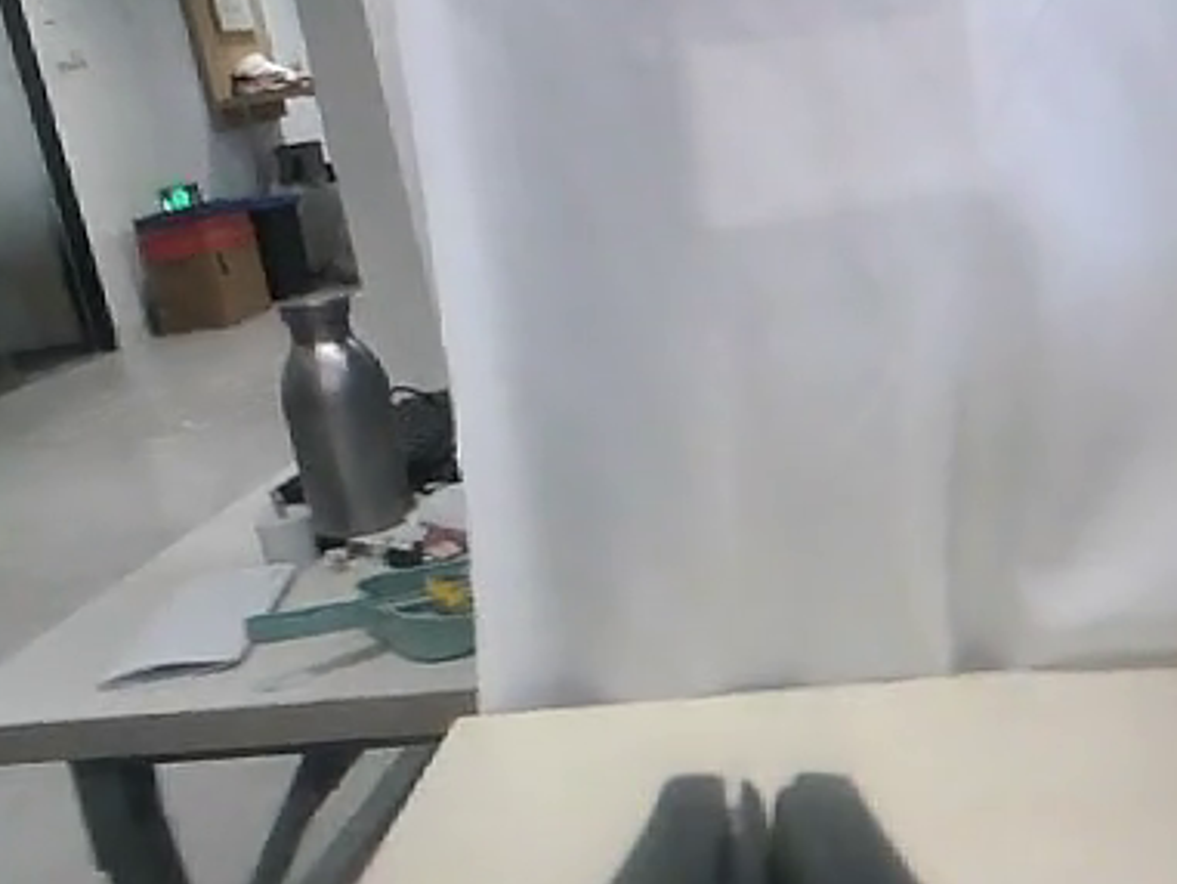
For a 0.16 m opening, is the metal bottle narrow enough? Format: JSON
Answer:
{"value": true}
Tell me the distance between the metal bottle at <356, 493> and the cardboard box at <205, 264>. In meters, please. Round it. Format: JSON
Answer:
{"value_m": 4.9}
